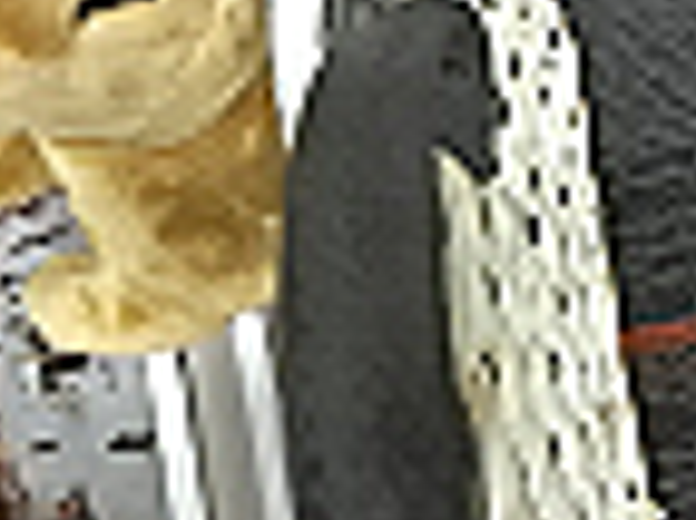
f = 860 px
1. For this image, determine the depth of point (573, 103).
249 mm.
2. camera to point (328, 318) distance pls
74 mm.
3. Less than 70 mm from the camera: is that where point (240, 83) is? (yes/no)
No.
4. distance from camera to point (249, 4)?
146 mm.
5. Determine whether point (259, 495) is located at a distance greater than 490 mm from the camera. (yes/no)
No.
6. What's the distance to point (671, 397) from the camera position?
260 mm.
